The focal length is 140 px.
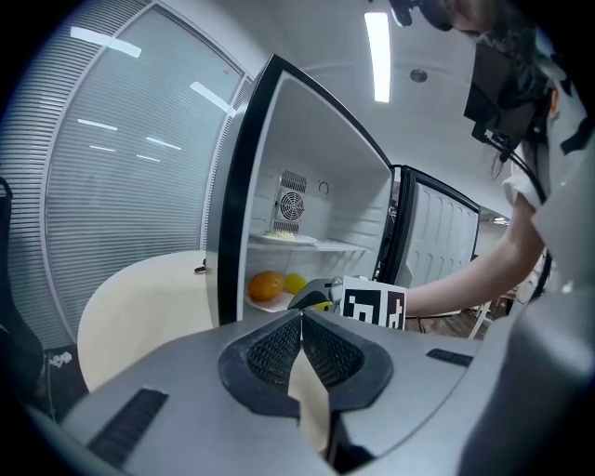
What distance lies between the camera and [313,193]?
1.458 ft

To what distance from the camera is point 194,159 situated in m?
0.809

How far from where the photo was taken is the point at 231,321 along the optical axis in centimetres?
14.3

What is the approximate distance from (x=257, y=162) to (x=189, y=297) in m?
0.435

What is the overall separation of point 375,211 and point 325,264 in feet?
0.815

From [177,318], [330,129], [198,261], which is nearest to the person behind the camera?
[330,129]

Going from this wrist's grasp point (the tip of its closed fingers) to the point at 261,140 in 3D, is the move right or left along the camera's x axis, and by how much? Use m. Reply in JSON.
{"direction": "left", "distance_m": 0.047}

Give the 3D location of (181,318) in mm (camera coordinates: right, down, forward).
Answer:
(-285, 194, 255)

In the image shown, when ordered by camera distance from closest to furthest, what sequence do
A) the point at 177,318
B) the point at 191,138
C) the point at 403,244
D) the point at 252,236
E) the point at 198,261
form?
the point at 252,236, the point at 177,318, the point at 403,244, the point at 198,261, the point at 191,138

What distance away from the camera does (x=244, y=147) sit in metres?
0.118

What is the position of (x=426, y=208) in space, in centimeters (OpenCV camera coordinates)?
(36.4, -8.7, 31.7)

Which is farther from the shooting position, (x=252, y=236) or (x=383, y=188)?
(x=383, y=188)

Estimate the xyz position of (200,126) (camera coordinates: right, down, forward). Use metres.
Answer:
(-0.742, -0.845, 0.756)

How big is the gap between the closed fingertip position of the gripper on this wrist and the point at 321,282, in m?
0.131

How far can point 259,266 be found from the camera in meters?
0.383

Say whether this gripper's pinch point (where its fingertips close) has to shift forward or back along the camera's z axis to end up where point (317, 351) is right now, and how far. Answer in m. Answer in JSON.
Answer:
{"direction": "back", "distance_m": 0.027}

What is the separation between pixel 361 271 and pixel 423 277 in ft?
0.671

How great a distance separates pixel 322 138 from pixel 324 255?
375 mm

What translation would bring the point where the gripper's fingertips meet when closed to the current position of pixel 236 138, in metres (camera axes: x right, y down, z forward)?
(-0.070, -0.153, 0.005)

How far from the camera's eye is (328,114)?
0.182 meters

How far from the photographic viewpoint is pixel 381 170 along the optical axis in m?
0.331

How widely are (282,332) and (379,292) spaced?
0.107 metres

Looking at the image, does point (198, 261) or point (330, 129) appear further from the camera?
point (198, 261)

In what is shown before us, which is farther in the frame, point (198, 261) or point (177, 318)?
point (198, 261)

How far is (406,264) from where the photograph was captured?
336 millimetres

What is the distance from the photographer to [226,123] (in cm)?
89.4

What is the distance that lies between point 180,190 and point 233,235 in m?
1.071
